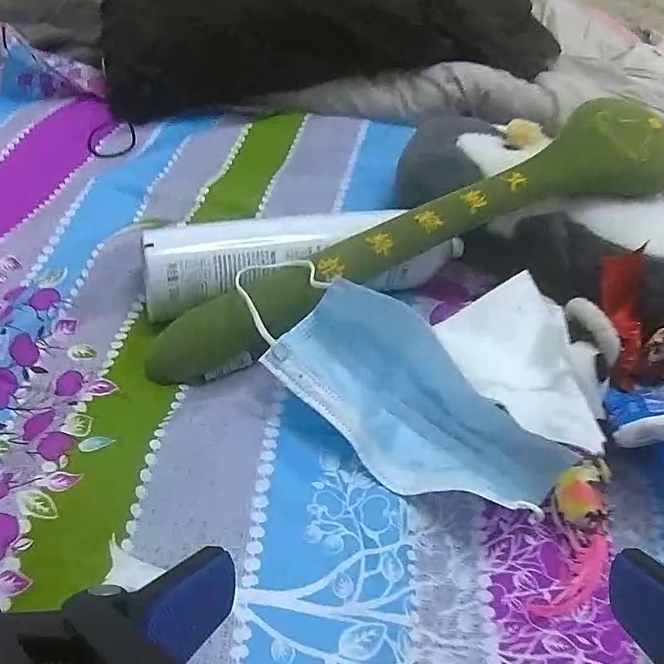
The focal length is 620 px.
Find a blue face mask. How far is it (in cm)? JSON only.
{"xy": [363, 357], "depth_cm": 34.7}
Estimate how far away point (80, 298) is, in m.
0.338
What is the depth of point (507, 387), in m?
0.339
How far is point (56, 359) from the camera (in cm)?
31.4
